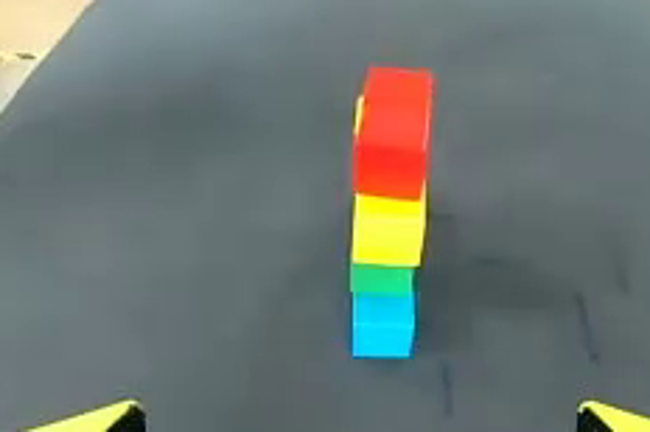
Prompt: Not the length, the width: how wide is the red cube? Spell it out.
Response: three centimetres

